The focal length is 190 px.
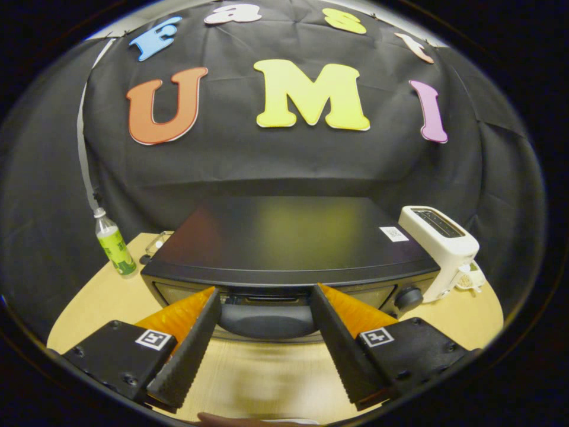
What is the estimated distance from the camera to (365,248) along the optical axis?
199 millimetres

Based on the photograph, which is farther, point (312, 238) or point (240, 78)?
point (240, 78)

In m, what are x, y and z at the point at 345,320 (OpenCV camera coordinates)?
(0.037, 0.069, 0.091)

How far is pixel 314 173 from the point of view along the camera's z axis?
0.56m

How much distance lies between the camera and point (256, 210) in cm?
29.3

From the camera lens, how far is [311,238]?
0.723ft

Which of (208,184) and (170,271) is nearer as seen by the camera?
(170,271)

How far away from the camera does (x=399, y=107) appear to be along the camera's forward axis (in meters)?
0.49

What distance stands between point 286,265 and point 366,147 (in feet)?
1.78

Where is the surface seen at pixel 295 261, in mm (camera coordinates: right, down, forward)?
(11, 53, 182)

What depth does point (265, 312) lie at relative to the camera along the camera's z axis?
0.14m

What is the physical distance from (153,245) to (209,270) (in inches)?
12.79

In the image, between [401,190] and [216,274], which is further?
[401,190]

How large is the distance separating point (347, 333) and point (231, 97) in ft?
2.18

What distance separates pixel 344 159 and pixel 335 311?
0.55 metres

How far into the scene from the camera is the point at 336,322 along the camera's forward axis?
0.294 feet

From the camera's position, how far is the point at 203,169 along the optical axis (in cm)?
54.5

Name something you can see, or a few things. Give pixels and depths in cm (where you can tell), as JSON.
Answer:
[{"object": "green label", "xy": [113, 244], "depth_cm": 30.6}, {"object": "black toaster oven", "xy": [290, 244], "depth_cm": 21.0}, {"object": "knob", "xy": [408, 298], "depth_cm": 16.4}, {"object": "wooden table", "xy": [100, 302]}, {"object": "white pop-up toaster", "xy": [440, 244]}, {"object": "dark rounded door handle", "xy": [268, 320], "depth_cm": 13.2}]
